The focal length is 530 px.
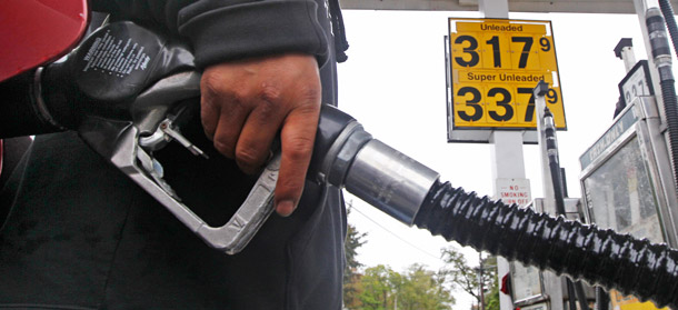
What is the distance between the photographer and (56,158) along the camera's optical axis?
77 cm

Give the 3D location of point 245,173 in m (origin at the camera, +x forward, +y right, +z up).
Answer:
(0.79, -0.14, -0.03)

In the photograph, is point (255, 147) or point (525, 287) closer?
point (255, 147)

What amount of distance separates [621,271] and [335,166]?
1.24 feet

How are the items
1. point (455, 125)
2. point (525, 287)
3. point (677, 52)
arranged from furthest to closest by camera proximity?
point (455, 125)
point (525, 287)
point (677, 52)

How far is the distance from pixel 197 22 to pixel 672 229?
6.67 ft

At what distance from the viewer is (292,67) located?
2.17 feet

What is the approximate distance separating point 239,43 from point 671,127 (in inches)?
64.7

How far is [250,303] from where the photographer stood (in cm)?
78

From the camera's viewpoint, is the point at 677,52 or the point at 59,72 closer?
the point at 59,72

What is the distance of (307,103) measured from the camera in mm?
675

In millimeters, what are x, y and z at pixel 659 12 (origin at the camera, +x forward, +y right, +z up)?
(1756, 1064, 472)

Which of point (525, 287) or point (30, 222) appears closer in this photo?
point (30, 222)

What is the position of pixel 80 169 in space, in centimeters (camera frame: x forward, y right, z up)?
(75, -37, -2)

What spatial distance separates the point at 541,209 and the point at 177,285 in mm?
3803

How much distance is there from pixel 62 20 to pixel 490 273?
4039 cm

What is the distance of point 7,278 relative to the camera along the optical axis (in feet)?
2.20

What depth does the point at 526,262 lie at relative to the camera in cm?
69

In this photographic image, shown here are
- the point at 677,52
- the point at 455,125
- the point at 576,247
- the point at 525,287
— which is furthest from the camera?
the point at 455,125

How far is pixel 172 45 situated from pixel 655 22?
168 centimetres

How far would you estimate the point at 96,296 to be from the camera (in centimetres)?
67

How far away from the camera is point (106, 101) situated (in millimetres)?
717

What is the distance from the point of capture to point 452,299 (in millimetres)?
47062
